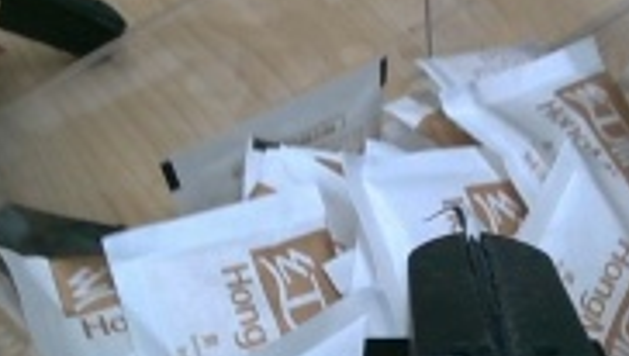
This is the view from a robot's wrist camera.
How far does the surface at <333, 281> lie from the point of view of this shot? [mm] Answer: 167 millimetres.
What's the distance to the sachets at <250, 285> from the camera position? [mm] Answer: That's 168 millimetres.
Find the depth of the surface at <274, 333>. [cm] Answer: Its depth is about 16.1 centimetres.
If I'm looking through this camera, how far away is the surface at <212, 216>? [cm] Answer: Roughly 17.6 centimetres.
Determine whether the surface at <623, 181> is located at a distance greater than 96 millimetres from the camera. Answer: yes
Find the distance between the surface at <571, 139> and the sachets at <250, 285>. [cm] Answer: Somewhere around 8.1 centimetres.
